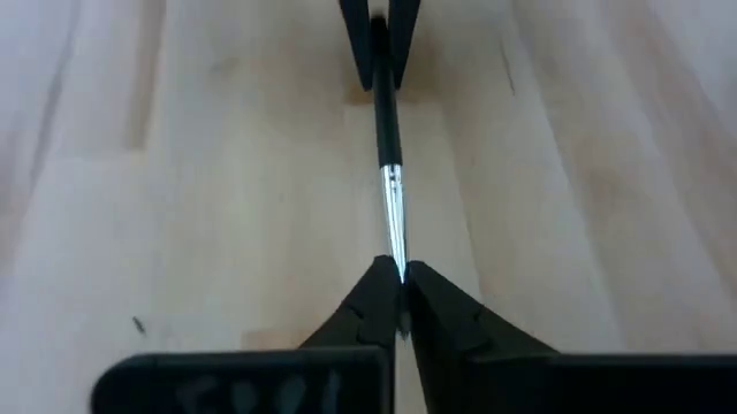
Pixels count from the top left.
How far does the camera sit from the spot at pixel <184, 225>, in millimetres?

Approximately 147 millimetres

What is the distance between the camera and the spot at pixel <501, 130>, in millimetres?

Approximately 163 millimetres

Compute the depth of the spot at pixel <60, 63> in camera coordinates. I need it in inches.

Approximately 7.0 inches

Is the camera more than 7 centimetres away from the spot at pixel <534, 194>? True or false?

True

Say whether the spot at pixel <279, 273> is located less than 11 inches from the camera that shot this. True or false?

True

